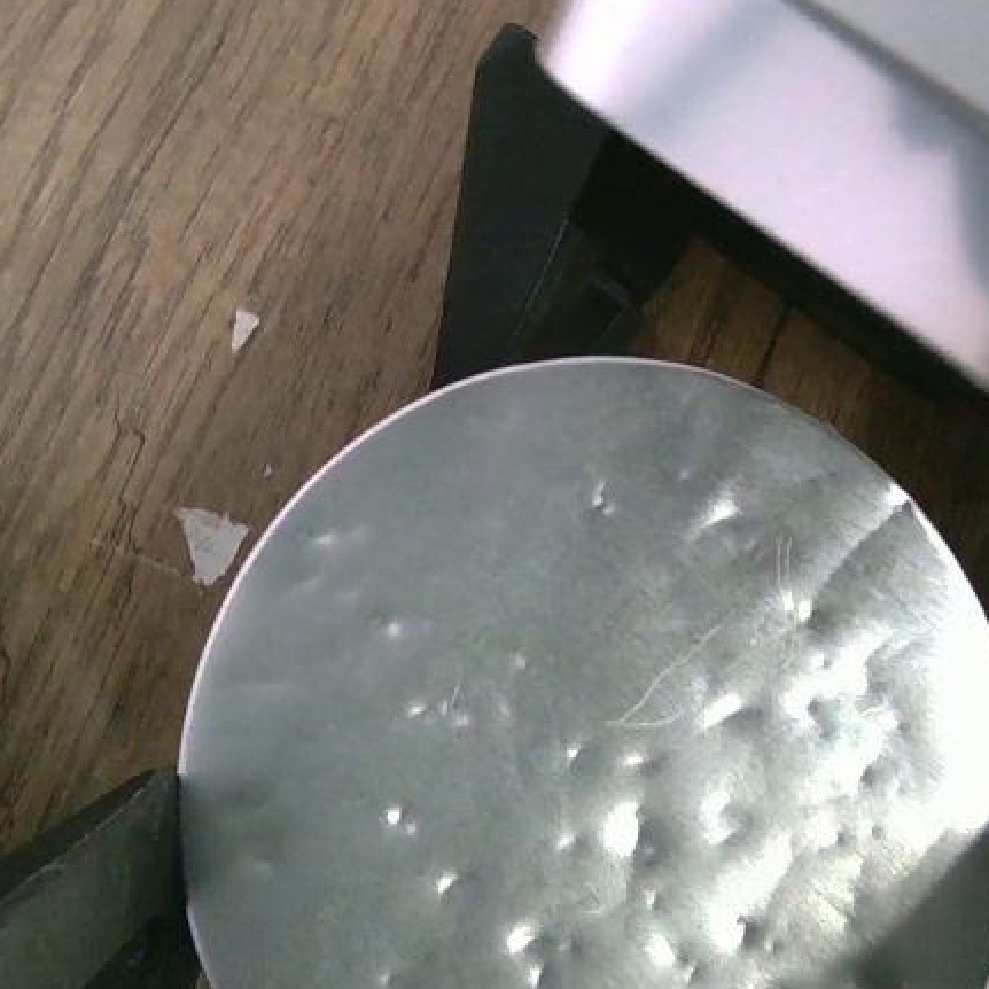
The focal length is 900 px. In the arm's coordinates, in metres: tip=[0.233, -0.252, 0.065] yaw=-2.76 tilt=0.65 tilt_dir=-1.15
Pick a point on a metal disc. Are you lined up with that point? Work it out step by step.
Metal disc: at (604, 712)
Spot straight below the gripper: (595, 817)
Error right in the image ≈ 0.002 m
Error up in the image ≈ 0.011 m
Image right, in the arm's axes = (cos(yaw), sin(yaw)) = (cos(-2.76), sin(-2.76)) = (-0.928, -0.372)
Image up, in the arm's axes = (-sin(yaw), cos(yaw)) = (0.372, -0.928)
Move = error right × image right + error up × image up = 0.002 × (-0.928, -0.372) + 0.011 × (0.372, -0.928) = (0.002, -0.011) m
Goal = tip + move = (0.233, -0.252) + (0.002, -0.011) = (0.235, -0.263) m
Distance to move = √(0.002² + (-0.011)²) = 0.011 m
Lined up (within 0.02 m)? 0.011 < 0.02, so yes
